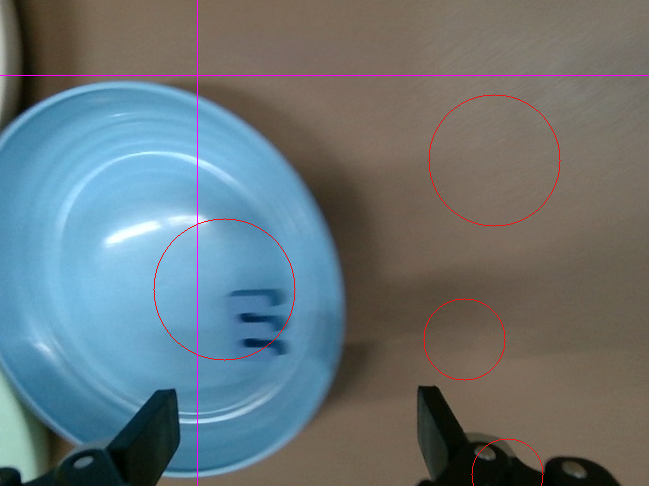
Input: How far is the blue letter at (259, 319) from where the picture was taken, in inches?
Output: 8.0 inches
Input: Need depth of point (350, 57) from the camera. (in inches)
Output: 7.0 inches
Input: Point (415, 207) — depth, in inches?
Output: 7.2 inches
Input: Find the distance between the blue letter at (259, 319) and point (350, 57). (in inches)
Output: 5.1 inches
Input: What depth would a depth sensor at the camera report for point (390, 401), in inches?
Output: 8.1 inches
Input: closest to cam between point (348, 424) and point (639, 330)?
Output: point (639, 330)
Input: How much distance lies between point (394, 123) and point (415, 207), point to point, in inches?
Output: 1.5 inches
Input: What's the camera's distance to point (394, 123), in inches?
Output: 7.0 inches
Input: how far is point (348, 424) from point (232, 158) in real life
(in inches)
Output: 5.8 inches
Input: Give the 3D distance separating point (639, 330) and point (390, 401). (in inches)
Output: 4.6 inches
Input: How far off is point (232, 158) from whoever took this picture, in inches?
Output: 7.4 inches
